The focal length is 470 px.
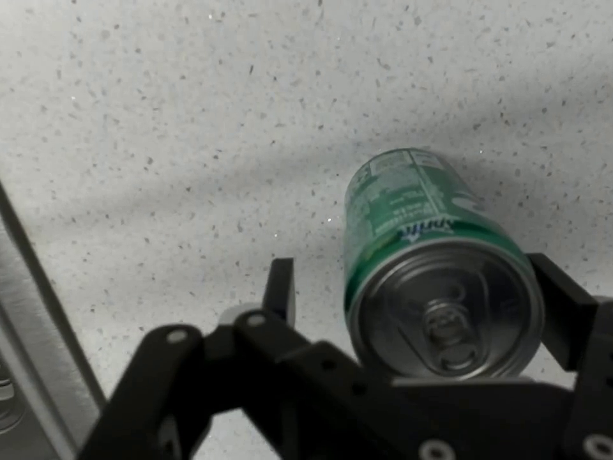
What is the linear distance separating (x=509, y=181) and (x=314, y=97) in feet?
0.33

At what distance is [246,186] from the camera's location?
0.23 metres

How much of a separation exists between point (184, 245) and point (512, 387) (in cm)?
18.0

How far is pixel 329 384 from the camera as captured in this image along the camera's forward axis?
86 mm

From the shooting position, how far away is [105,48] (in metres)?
0.20

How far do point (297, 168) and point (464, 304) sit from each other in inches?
4.45

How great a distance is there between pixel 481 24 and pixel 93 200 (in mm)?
195

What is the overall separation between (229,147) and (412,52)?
9.2 centimetres

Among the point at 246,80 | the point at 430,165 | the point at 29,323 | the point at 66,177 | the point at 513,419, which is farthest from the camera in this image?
the point at 29,323

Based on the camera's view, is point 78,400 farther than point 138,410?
Yes

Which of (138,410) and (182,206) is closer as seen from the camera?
(138,410)

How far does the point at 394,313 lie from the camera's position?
13.6 centimetres

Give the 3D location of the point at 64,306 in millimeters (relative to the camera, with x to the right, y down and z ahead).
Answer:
(-130, 41, 255)

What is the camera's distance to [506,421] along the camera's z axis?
83mm

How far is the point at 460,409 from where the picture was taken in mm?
87

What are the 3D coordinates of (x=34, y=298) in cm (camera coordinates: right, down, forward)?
(-14.2, 3.6, 24.9)

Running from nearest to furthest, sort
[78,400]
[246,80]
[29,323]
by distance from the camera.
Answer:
[246,80], [29,323], [78,400]

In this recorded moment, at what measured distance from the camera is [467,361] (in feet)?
0.44

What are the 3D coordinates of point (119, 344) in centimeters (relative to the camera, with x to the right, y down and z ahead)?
(-10.4, 6.3, 26.4)

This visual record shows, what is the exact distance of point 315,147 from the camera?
8.53 inches

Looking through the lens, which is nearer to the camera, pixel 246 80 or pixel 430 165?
pixel 430 165

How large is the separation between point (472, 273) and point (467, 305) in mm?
10

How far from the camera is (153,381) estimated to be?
0.10 metres
